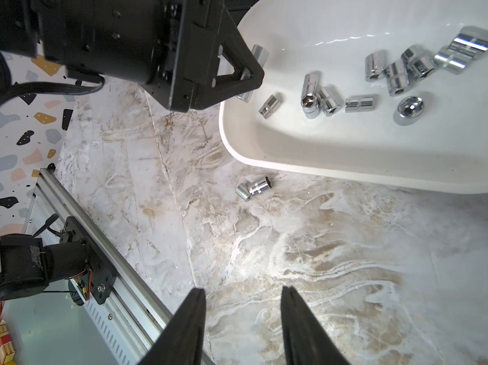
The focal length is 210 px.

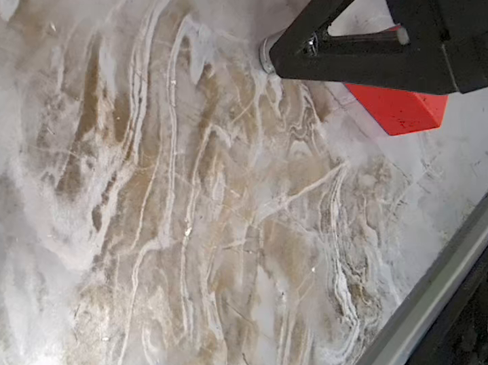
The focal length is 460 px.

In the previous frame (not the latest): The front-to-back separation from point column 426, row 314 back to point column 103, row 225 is 9.0 in.
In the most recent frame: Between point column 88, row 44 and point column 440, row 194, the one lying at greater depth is point column 440, row 194.
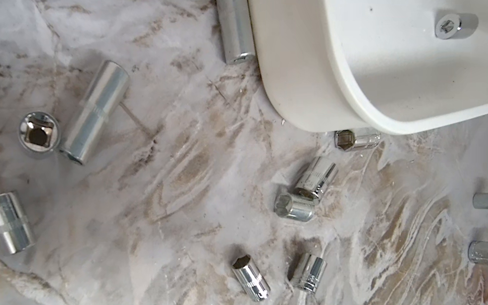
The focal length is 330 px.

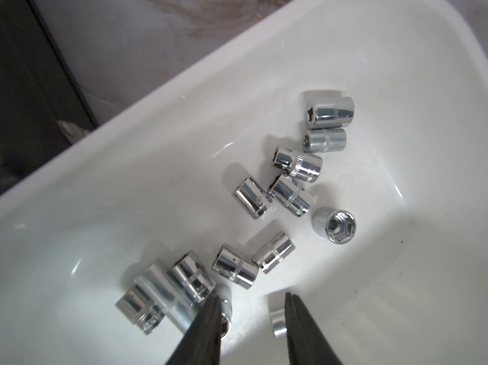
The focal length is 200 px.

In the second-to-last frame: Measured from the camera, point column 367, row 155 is 11.0 in away.
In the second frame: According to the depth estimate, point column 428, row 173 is 14.8 in from the camera.
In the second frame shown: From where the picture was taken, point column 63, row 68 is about 6.8 in away.
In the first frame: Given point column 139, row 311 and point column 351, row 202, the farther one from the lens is point column 139, row 311.
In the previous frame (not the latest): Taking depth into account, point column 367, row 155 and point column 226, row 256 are 5.4 in apart.
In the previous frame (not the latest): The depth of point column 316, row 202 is 8.9 in.
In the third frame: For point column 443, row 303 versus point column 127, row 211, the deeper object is point column 443, row 303.
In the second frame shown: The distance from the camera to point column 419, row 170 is 14.5 in.
